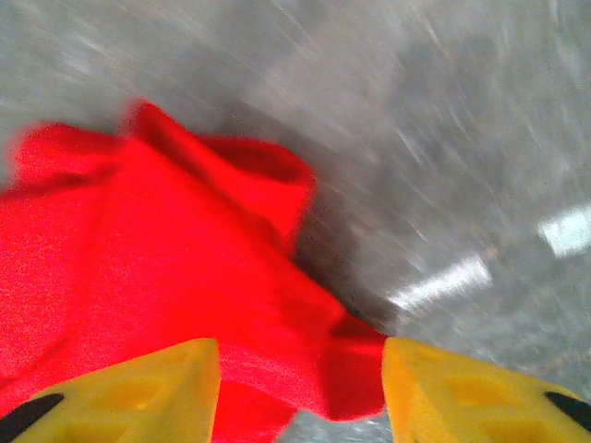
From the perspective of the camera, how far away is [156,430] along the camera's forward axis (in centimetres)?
5.6

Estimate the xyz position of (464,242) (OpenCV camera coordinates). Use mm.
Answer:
(57, 8, 125)

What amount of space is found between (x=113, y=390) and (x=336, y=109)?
0.102 meters

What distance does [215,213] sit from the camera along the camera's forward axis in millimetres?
113

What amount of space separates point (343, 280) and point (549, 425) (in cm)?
9.4

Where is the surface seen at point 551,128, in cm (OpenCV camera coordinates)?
(7.4, -2.6, 10.5)

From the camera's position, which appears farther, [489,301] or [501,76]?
[489,301]

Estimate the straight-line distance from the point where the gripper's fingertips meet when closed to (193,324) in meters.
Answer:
0.051

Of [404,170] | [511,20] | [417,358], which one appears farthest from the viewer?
[404,170]

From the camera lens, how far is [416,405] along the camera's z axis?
69 mm

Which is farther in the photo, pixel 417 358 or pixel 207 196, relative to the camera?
pixel 207 196

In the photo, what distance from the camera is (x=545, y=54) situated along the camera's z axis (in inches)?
3.93

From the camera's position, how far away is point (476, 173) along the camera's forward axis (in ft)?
0.381

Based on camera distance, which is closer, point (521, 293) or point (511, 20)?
point (511, 20)

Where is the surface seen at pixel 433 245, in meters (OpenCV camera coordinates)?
(0.048, 0.010, 0.129)

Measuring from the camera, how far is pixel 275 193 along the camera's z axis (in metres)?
0.113

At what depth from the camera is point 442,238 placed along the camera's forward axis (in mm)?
127

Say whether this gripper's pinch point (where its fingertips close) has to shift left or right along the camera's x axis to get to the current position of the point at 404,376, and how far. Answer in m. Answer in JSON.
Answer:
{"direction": "right", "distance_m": 0.022}

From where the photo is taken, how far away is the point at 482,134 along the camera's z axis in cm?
11.2

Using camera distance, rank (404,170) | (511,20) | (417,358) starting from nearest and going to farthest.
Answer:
(417,358), (511,20), (404,170)

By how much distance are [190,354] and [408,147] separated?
0.091 metres

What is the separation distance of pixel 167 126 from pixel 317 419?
0.153 meters

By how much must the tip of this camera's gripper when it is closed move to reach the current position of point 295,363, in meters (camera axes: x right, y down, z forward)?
(-0.001, 0.013, 0.027)

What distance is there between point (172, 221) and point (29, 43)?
117 mm

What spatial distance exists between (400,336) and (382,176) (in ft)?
0.219

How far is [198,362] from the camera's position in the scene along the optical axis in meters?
0.077

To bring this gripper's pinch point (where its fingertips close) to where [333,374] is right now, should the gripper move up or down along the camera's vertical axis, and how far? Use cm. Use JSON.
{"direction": "down", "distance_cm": 1.9}
